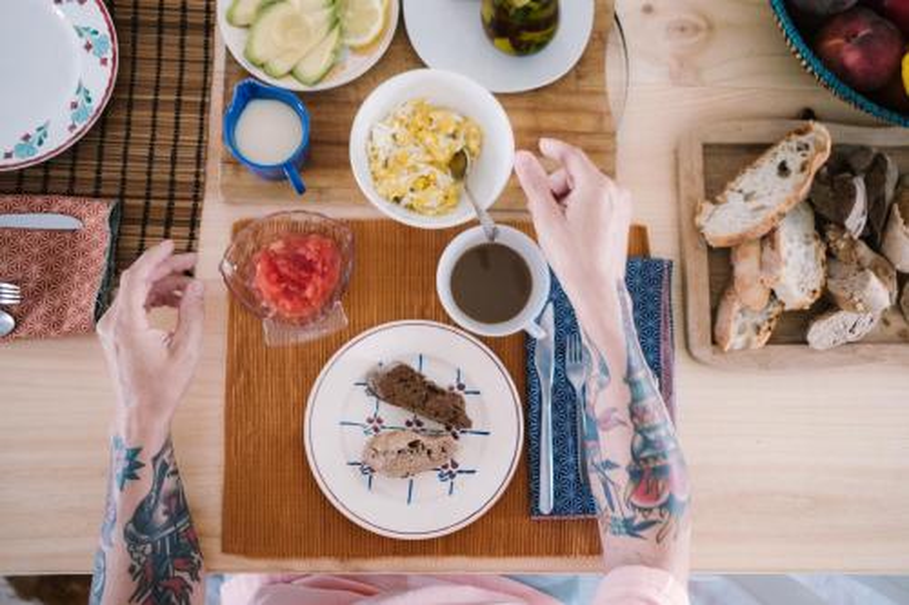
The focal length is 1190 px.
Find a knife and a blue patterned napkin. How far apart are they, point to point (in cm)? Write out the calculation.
Knife: at (546, 406), depth ≈ 115.7 cm
Blue patterned napkin: at (564, 407), depth ≈ 116.8 cm
Difference in the image plane ≈ 1.9 cm
Depth difference = 116.8 - 115.7 = 1.1 cm
Total distance = sqrt(difference in the image plane^2 + depth difference^2) = sqrt(1.9^2 + 1.1^2) = 2.2 cm
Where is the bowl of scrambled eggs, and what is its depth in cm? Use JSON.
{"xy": [429, 148], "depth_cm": 113.4}
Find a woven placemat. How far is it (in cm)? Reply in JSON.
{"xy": [280, 402], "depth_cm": 116.4}
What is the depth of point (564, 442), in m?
1.163
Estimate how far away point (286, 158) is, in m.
1.157
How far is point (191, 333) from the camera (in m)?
1.092
